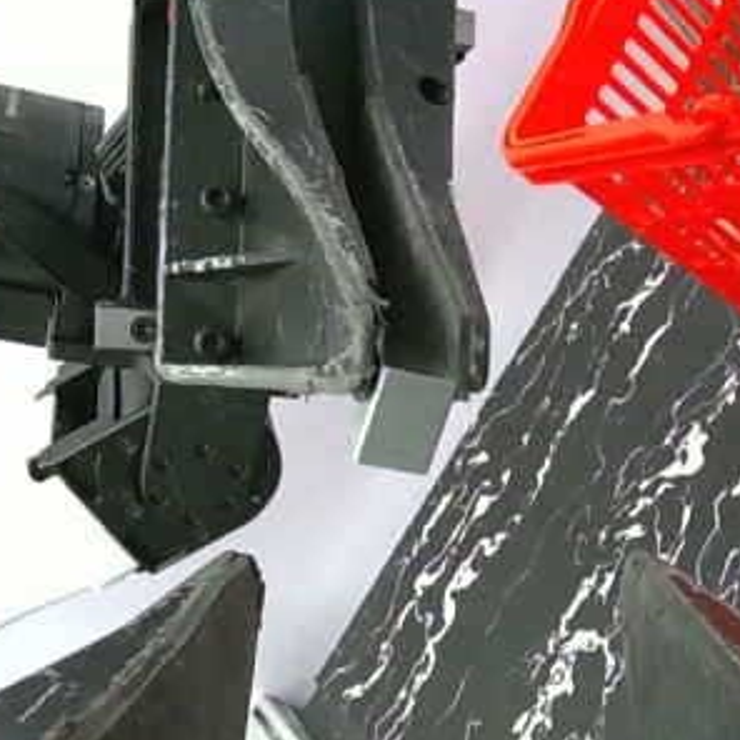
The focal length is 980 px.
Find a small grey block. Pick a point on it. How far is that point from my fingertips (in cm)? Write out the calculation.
Where the fingertips would meet: pixel (443, 583), depth ≈ 14.9 cm
Small grey block: pixel (403, 426), depth ≈ 15.3 cm
Forward = object depth − fingertip depth = 15.3 − 14.9 = 0.4 cm
Right of the fingertips ≈ -0.6 cm
Down from the fingertips ≈ -2.4 cm
Straight-line distance = √(forward² + right² + down²) = √(0.4² + (-0.6)² + (-2.4)²) = 2.5 cm
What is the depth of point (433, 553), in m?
0.788
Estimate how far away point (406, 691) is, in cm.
73.0
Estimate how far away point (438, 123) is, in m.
0.195
